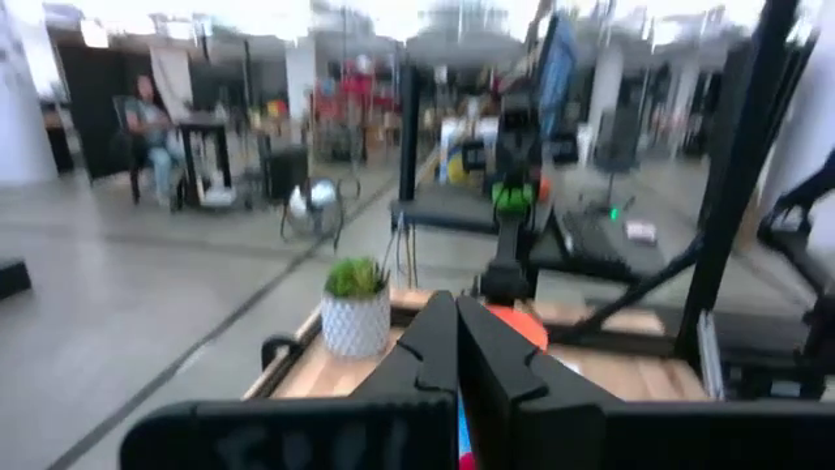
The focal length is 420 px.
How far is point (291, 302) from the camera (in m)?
2.505
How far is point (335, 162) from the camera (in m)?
5.042
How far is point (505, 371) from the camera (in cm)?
6.7
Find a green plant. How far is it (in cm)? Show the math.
Location: (358, 278)
Endpoints: (328, 277), (388, 277)
Apparent size = 388 − 328 = 60 px
Physical size ≈ 11.4 cm
Depth = focal length × physical size ÷ apparent size = 420 × 11.4 ÷ 60 = 79.8 cm
